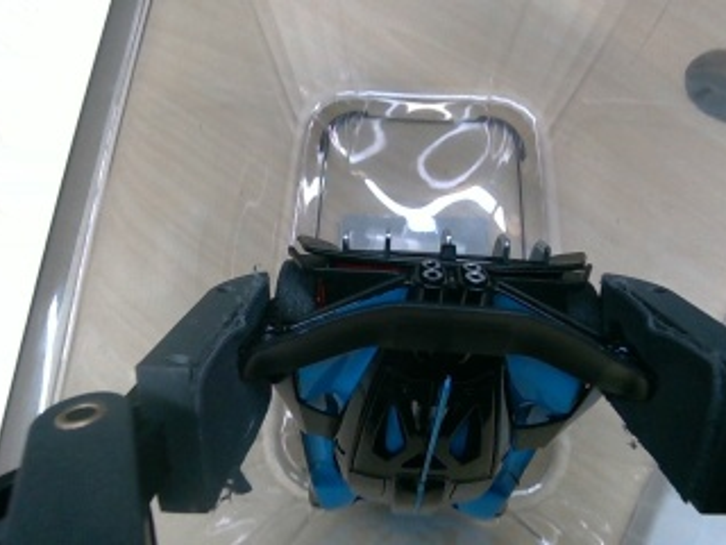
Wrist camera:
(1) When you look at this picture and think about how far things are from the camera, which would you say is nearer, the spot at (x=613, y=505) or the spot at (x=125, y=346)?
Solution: The spot at (x=613, y=505)
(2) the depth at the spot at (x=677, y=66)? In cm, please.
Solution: 26.0 centimetres
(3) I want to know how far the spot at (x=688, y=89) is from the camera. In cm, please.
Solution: 25.6 centimetres
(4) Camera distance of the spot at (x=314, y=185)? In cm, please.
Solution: 25.0 centimetres
